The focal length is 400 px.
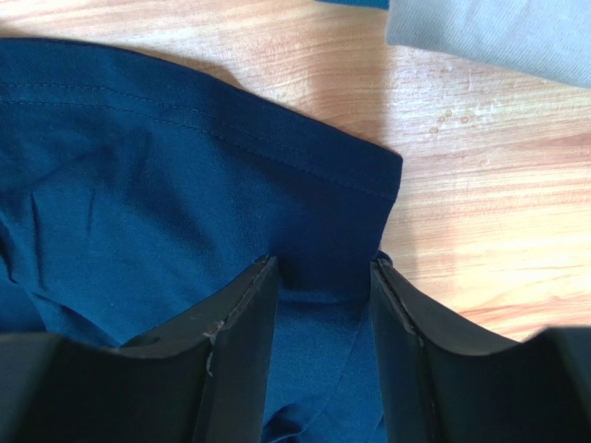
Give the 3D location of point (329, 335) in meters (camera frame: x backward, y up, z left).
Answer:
(-0.181, -0.052, -0.016)

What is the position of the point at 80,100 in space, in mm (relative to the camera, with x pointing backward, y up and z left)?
(-158, 47, 83)

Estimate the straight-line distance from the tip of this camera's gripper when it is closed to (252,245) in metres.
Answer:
0.036

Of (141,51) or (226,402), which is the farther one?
(141,51)

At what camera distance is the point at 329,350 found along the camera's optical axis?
18.5 centimetres

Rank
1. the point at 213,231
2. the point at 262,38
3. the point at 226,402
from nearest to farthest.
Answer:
the point at 226,402, the point at 262,38, the point at 213,231

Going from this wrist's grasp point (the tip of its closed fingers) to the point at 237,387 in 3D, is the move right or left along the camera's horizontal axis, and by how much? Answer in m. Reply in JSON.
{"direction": "left", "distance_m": 0.022}

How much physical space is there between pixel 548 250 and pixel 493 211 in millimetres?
38

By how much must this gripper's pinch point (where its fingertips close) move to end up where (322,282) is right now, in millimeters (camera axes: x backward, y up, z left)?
(-25, -10, -3)

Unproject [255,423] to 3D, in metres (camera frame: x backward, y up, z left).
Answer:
(-0.105, -0.053, 0.010)

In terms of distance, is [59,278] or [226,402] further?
[59,278]

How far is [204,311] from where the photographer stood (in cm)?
9.5

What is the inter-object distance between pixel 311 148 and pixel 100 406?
130mm

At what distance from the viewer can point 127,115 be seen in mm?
160

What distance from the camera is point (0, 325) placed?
8.71 inches

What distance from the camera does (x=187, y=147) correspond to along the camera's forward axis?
0.161 meters

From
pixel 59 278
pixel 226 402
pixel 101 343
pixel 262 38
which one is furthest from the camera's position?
pixel 101 343

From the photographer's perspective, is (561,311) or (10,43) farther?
(561,311)

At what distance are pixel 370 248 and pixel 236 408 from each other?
102 millimetres

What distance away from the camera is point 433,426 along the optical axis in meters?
0.063

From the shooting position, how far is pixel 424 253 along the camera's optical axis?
189mm

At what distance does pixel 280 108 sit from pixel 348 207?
4.9 cm

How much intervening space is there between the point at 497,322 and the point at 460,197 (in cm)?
8.5

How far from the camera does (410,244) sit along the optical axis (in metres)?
0.186

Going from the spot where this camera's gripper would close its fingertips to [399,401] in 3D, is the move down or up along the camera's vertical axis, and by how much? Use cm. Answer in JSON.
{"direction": "down", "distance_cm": 2.2}

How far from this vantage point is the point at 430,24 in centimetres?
9.3

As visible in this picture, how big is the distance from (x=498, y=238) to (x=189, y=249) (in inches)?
5.58
